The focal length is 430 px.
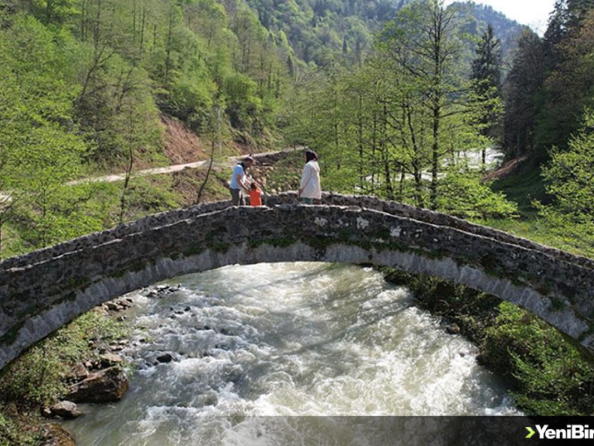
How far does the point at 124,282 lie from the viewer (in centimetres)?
810

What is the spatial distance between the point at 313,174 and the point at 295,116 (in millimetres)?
31459

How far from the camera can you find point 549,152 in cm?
1703

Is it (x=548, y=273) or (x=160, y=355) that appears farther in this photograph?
(x=160, y=355)

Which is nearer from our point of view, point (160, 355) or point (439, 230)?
point (439, 230)

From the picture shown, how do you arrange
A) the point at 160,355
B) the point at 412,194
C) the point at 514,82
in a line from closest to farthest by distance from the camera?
the point at 160,355, the point at 412,194, the point at 514,82

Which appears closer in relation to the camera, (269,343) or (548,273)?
(548,273)

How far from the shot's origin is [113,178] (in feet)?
90.8

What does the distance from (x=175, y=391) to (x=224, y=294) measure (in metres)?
7.56

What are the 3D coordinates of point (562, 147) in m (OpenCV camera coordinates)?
(20.03, -5.68, 32.71)

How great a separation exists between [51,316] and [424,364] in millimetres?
11164

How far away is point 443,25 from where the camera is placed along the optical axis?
673 inches

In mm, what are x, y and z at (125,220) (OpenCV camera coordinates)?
(-9188, -139, 22773)

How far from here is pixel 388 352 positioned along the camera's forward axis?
48.9ft

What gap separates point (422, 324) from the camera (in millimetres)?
16724

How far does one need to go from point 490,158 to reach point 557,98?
79.6 ft

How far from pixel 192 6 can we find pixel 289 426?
68.9 m

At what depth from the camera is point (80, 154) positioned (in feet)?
58.2

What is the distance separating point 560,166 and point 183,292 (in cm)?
1669

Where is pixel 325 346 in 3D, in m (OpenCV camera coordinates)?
(1.01, 4.44, 15.47)

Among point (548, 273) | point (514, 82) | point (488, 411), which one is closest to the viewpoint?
point (548, 273)

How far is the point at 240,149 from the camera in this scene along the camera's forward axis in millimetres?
49399

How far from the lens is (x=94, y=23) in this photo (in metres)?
35.9
